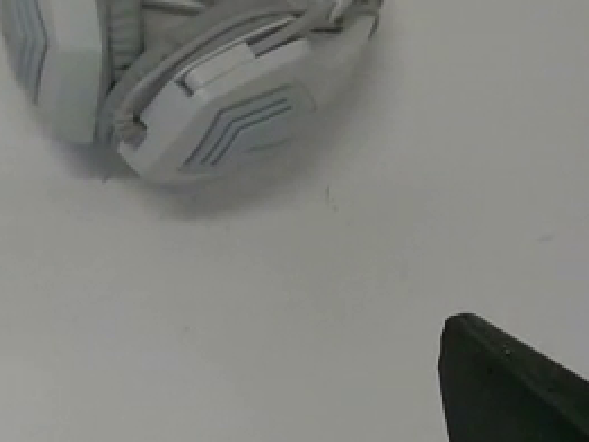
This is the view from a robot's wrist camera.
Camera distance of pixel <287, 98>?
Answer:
39.6 centimetres
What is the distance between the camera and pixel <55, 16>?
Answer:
37.0 centimetres
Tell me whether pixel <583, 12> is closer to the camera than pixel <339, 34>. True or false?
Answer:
False
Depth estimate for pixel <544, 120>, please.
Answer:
52.0 centimetres
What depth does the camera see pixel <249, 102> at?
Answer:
38.1 centimetres
